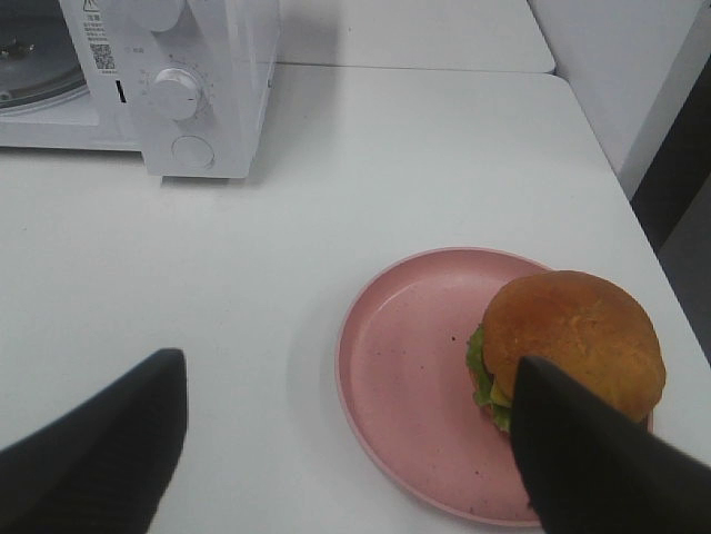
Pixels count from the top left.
> If the right half of the photo were blacked out, could you still see the burger?
no
> Does nudging the burger on its left side, as the camera sees it, move it farther or closer, relative to the round button at (193, 152)?
farther
> With the least rotation, the arm should get the microwave at (163, 80) off the edge of the image. Should the camera yaw right or left?
right
> To put the microwave at (163, 80) dead centre, is aiming the camera a bit more to the left the correct fix?
yes
